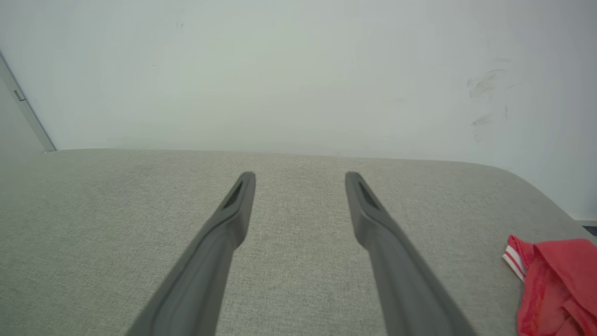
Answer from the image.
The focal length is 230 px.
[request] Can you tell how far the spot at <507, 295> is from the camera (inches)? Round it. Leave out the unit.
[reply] 8
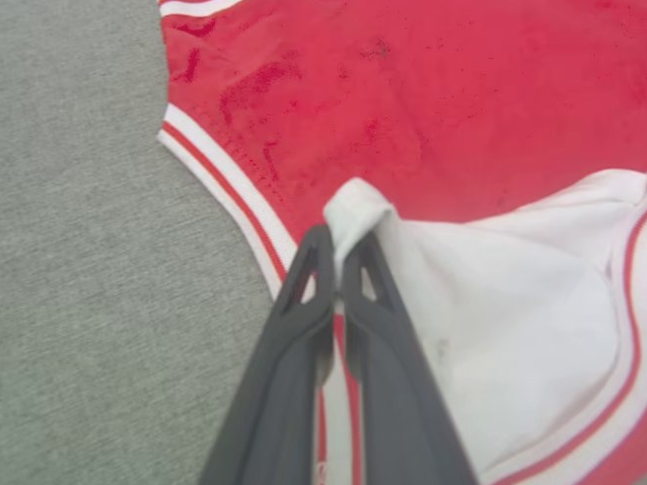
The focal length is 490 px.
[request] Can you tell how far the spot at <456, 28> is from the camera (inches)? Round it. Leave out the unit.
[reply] 9
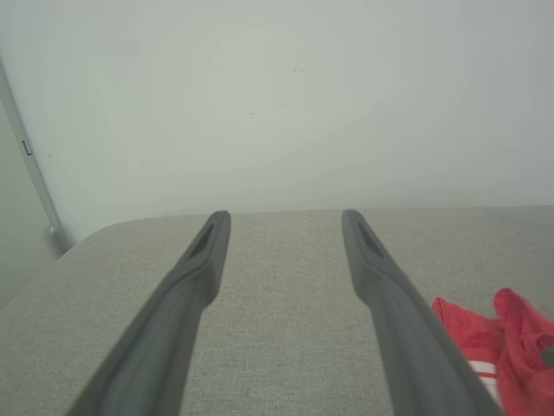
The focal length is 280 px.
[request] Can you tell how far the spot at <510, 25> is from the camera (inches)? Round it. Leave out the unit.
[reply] 22
